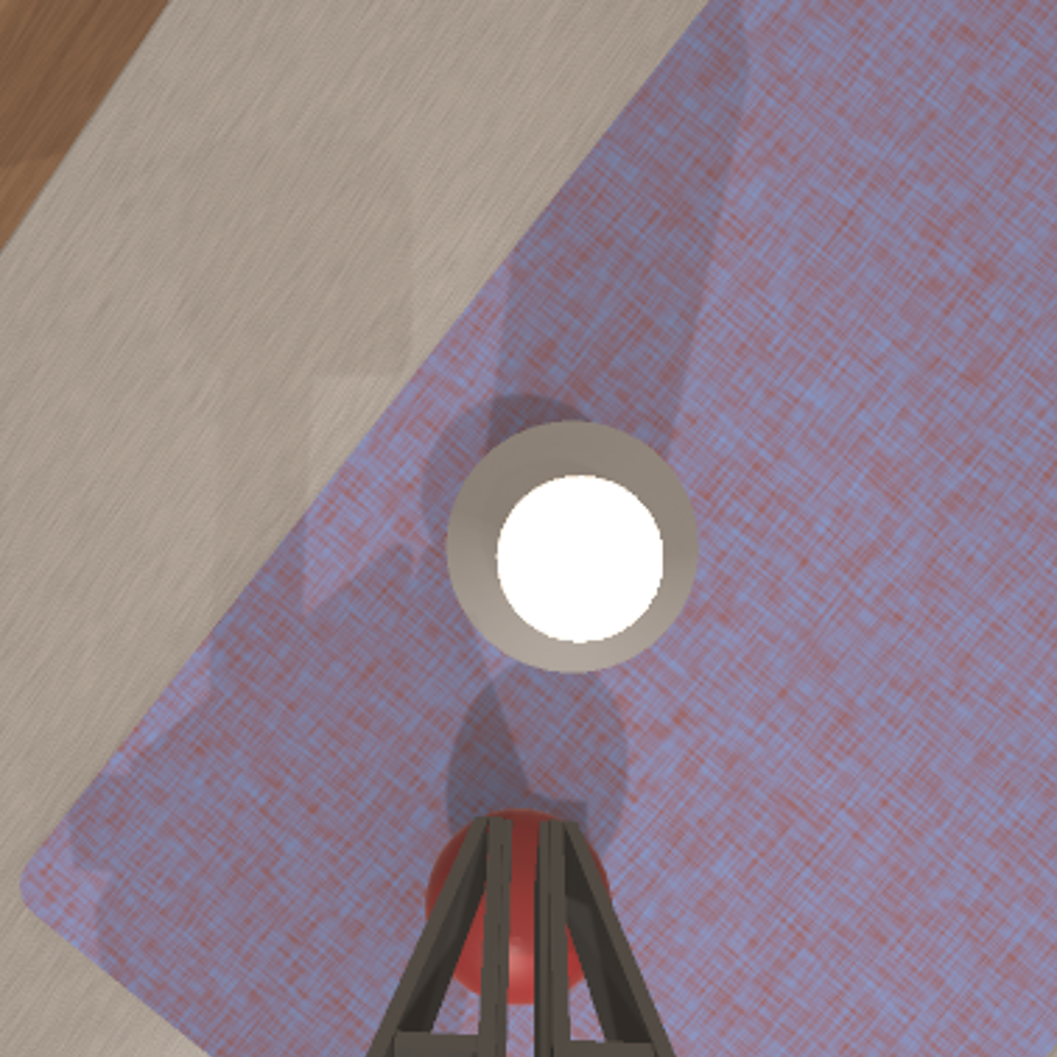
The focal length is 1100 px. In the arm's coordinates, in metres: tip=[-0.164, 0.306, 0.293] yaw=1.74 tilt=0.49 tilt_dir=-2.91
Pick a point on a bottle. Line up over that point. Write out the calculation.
Bottle: at (571, 546)
Spot straight below the gripper: (534, 623)
Gap right in the image ≈ 0.006 m
Gap up in the image ≈ 0.033 m
Image right, in the arm's axes = (cos(yaw), sin(yaw)) = (cos(1.74), sin(1.74)) = (-0.168, 0.986)
Image up, in the arm's axes = (-sin(yaw), cos(yaw)) = (-0.986, -0.168)
Move = gap right × image right + gap up × image up = 0.006 × (-0.168, 0.986) + 0.033 × (-0.986, -0.168) = (-0.034, 0.000) m
Goal = tip + move = (-0.164, 0.306) + (-0.034, 0.000) = (-0.198, 0.306) m
Distance to move = √((-0.034)² + 0.000²) = 0.034 m
Lined up before the move (within 0.02 m)? 0.034 ≥ 0.02, so no
